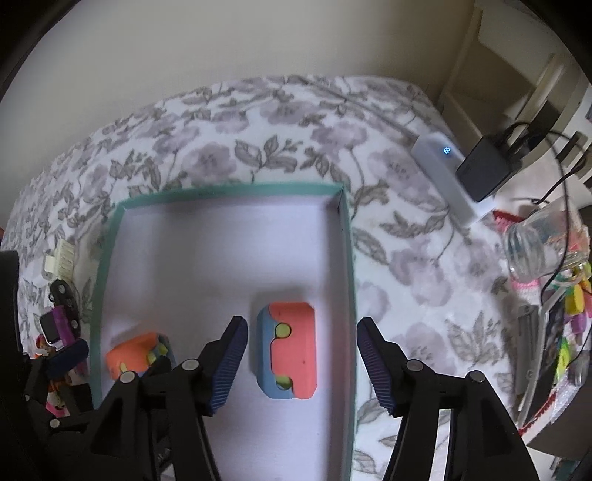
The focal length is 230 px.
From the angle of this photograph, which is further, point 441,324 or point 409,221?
point 409,221

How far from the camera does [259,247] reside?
0.19m

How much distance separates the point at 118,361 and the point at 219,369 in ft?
0.48

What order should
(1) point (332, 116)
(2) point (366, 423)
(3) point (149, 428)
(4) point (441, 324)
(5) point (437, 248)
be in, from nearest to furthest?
(3) point (149, 428), (2) point (366, 423), (4) point (441, 324), (5) point (437, 248), (1) point (332, 116)

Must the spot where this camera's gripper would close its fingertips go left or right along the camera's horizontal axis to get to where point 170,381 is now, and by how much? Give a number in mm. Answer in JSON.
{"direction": "left", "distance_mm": 50}

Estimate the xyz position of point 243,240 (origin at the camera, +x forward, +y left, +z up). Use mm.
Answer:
(192, 49, 17)

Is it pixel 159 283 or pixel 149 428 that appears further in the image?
pixel 159 283

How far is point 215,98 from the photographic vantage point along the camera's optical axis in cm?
27.2

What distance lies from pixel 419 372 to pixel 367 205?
0.17m

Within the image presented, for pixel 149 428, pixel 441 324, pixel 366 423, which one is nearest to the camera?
pixel 149 428

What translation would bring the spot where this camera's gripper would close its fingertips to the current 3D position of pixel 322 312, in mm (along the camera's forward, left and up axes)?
(44, -16, -4)

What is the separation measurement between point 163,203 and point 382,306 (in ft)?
0.73

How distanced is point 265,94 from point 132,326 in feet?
1.12

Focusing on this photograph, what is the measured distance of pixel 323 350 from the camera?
16.3 centimetres

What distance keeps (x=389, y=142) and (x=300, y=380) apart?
268 mm

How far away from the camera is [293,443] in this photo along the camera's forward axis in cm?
13.8

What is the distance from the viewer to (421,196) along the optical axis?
21.1 centimetres

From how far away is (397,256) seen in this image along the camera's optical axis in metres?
0.19

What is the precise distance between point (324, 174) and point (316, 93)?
16.7cm

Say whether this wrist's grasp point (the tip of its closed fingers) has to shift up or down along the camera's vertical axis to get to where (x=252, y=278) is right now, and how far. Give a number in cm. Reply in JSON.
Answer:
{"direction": "up", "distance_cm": 2.2}

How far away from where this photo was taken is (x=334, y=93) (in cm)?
27.0

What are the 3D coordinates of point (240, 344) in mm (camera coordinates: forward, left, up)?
(105, 29, -41)

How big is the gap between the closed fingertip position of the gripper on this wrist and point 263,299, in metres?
0.06

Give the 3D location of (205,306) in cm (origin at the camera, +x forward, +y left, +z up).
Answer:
(17.4, 7.8, -3.8)

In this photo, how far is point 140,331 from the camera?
0.17 m

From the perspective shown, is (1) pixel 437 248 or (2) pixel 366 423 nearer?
(2) pixel 366 423

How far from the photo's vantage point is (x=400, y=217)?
203mm
